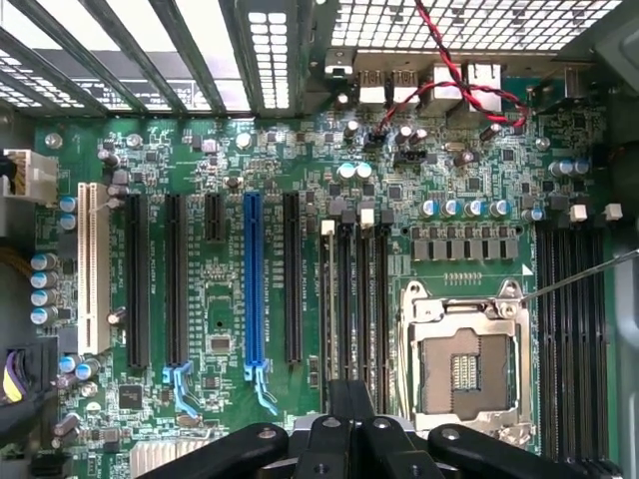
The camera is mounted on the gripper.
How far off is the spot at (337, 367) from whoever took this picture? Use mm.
213
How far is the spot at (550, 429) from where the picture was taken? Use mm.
220
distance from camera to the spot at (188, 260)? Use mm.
211
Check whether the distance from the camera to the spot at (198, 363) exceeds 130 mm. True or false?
true
